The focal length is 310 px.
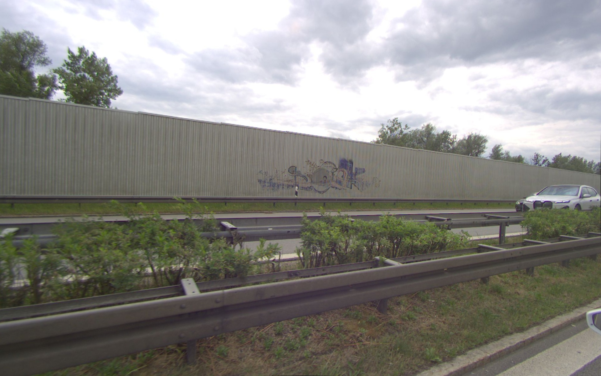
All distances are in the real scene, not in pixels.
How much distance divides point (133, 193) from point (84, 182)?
6.60ft

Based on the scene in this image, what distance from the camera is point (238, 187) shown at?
17.5 m

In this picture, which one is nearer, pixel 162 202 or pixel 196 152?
pixel 162 202

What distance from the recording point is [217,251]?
255 centimetres

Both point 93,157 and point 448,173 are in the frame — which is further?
point 448,173

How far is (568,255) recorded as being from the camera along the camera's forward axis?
5.10 metres

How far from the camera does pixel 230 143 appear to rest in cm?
1713

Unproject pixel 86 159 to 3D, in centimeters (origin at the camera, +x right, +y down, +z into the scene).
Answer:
(-970, -133, 1385)

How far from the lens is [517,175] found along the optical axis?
34.0m

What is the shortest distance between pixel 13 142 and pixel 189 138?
6900mm

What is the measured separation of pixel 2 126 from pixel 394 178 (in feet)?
73.7

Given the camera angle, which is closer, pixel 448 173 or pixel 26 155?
pixel 26 155

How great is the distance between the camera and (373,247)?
156 inches

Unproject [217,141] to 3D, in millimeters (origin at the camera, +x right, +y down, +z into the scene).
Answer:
(-4652, -2552, 16736)

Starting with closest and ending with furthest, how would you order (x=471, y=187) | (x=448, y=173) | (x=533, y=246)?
(x=533, y=246) → (x=448, y=173) → (x=471, y=187)

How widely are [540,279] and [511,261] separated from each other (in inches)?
46.1

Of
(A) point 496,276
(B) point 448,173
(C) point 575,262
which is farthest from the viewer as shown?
(B) point 448,173

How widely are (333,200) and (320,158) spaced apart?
3.20 meters

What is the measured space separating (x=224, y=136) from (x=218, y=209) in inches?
171

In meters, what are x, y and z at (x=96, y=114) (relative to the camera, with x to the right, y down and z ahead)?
(-9.31, -3.29, 13.94)

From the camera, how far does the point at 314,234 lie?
368 cm

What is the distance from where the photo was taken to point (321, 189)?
20.4 metres

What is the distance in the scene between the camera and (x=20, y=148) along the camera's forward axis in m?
12.7
